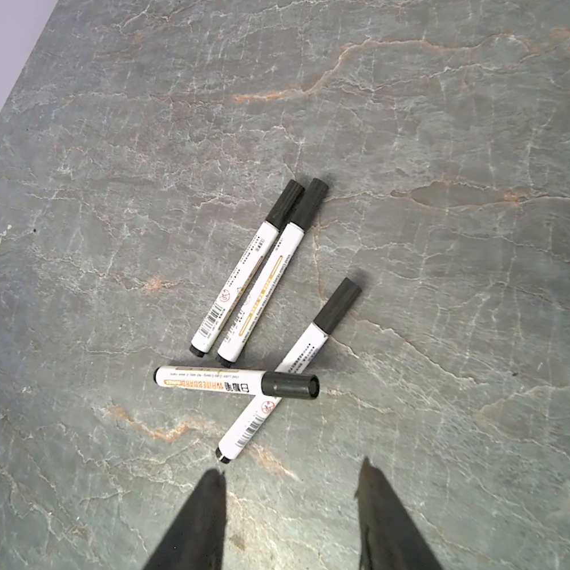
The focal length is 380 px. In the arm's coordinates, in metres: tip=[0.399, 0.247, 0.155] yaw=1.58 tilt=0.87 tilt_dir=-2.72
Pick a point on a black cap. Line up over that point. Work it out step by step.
Black cap: at (294, 190)
Spot straight below the gripper: (396, 441)
Gap right in the image ≈ -0.056 m
Gap up in the image ≈ 0.155 m
Image right, in the arm's axes = (cos(yaw), sin(yaw)) = (cos(1.58), sin(1.58)) = (-0.009, 1.000)
Image up, in the arm's axes = (-sin(yaw), cos(yaw)) = (-1.000, -0.009)
Move = gap right × image right + gap up × image up = -0.056 × (-0.009, 1.000) + 0.155 × (-1.000, -0.009) = (-0.154, -0.057) m
Goal = tip + move = (0.399, 0.247) + (-0.154, -0.057) = (0.245, 0.190) m
Distance to move = √((-0.154)² + (-0.057)²) = 0.164 m
Lined up to begin with (within 0.02 m)? 0.164 ≥ 0.02, so no
